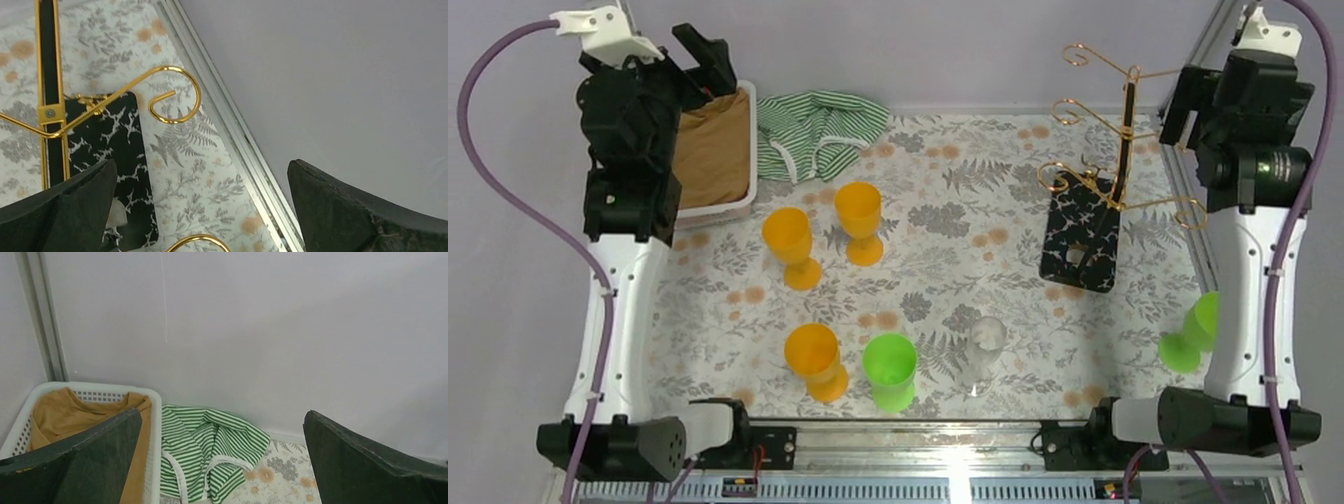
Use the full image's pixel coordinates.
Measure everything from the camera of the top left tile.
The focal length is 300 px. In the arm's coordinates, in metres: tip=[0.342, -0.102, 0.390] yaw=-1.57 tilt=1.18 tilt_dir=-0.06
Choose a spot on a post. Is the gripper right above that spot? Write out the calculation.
Post: at (48, 91)
Where the gripper would land: (170, 202)
Gap right in the picture ~ -0.115 m
Gap up in the picture ~ 0.073 m
Picture right, in the arm's axes = (cos(yaw), sin(yaw)) = (cos(-1.57), sin(-1.57)) = (0.001, -1.000)
Picture up, in the arm's axes = (-sin(yaw), cos(yaw)) = (1.000, 0.001)
Move = gap right * picture right + gap up * picture up = -0.115 * (0.001, -1.000) + 0.073 * (1.000, 0.001) = (0.073, 0.115) m
New position = tip + move = (0.342, -0.102) + (0.073, 0.115) = (0.415, 0.013) m
Length of the move = sqrt(0.073**2 + 0.115**2) = 0.136 m
Lined up (within 0.02 m)? 0.136 >= 0.02, so no
